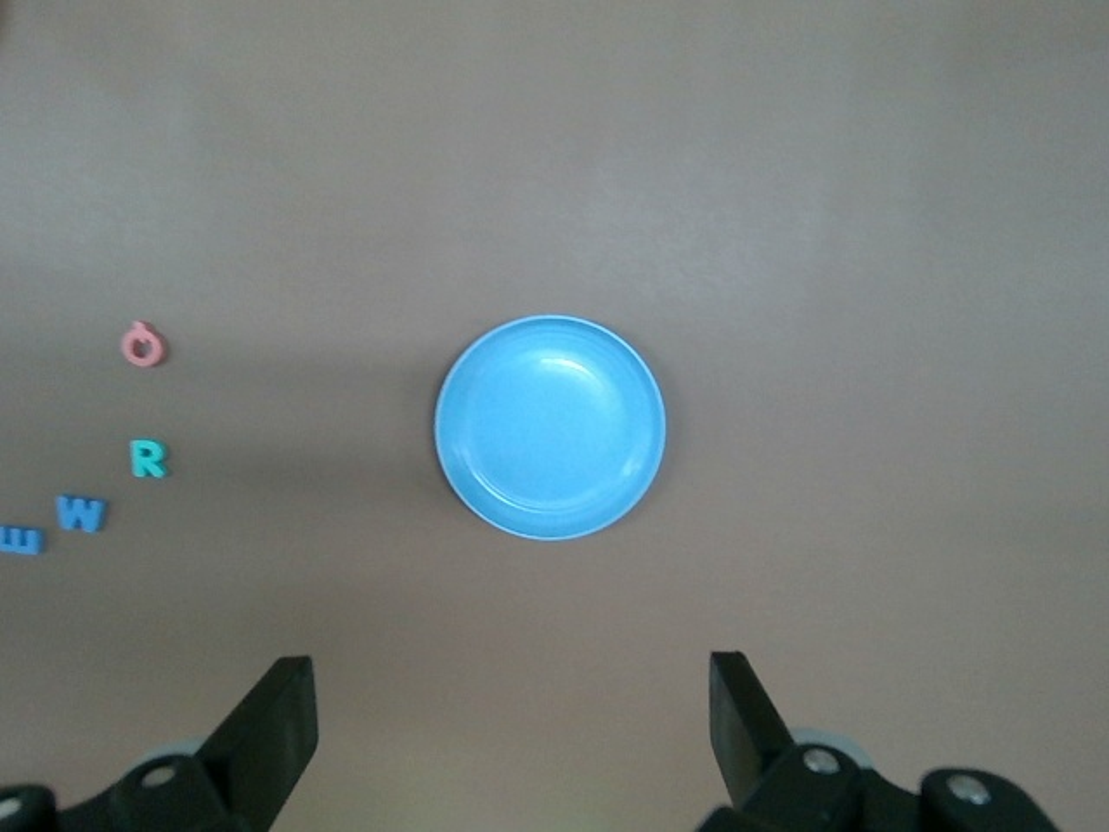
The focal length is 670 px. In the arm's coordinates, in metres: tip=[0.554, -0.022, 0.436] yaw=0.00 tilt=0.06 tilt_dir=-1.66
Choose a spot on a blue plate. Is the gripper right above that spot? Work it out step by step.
Blue plate: at (548, 415)
Where the gripper would land: (544, 402)
Offset right in the picture ≈ 0.003 m
Offset up in the picture ≈ -0.012 m
Picture right, in the arm's axes = (cos(yaw), sin(yaw)) = (cos(0.00), sin(0.00)) = (1.000, 0.000)
Picture up, in the arm's axes = (-sin(yaw), cos(yaw)) = (0.000, 1.000)
Move = offset right · picture right + offset up · picture up = 0.003 · (1.000, 0.000) + (-0.012) · (0.000, 1.000) = (0.003, -0.012) m
Goal = tip + move = (0.554, -0.022) + (0.003, -0.012) = (0.557, -0.034) m
Distance to move = √(0.003² + (-0.012)²) = 0.012 m
Lined up (within 0.02 m)? 0.012 < 0.02, so yes
